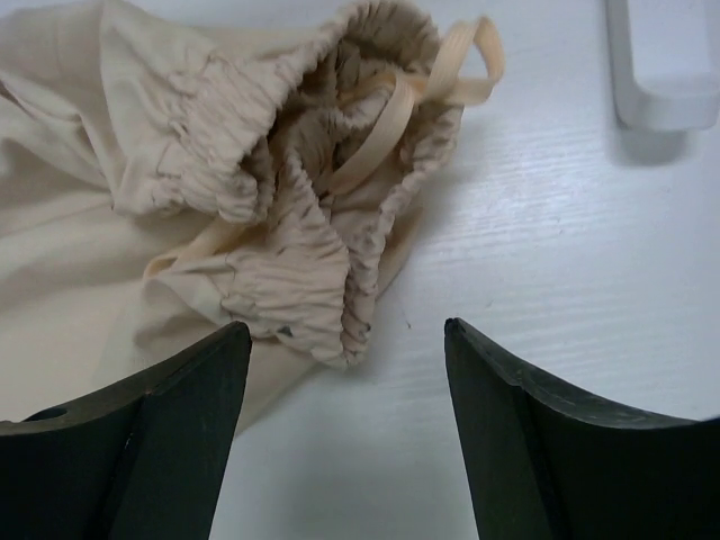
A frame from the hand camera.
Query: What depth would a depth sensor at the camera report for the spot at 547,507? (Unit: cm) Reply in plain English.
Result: The camera is 6.7cm from the spot at 547,507.
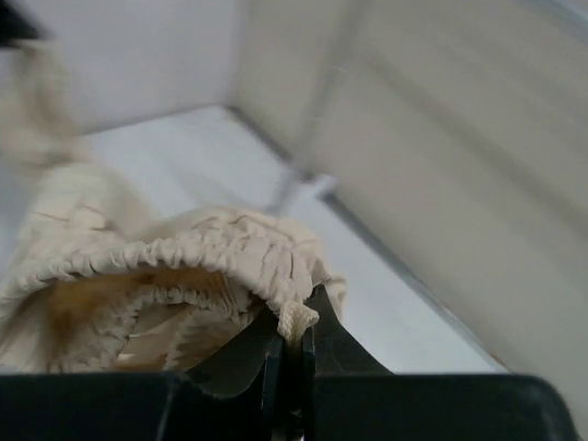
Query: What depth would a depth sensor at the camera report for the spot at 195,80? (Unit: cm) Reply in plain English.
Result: The camera is 95.5cm from the spot at 195,80.
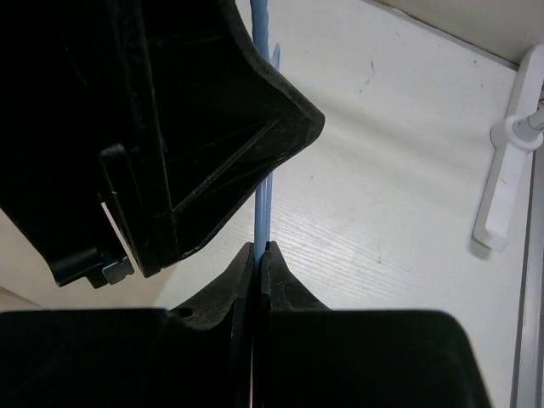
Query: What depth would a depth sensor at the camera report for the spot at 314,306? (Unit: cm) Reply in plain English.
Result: The camera is 7.9cm from the spot at 314,306.
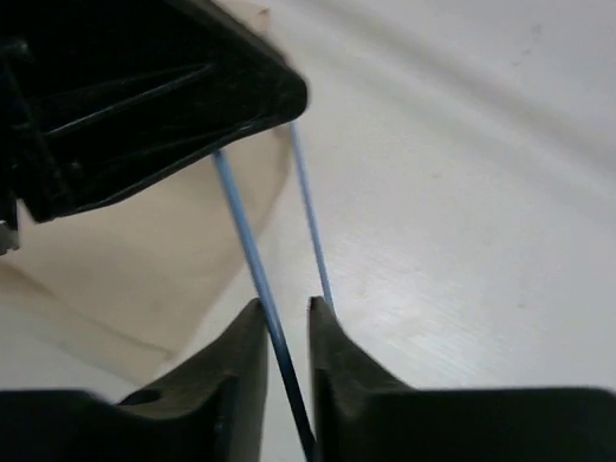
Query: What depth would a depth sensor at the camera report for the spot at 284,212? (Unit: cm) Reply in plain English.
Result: The camera is 35.9cm from the spot at 284,212.
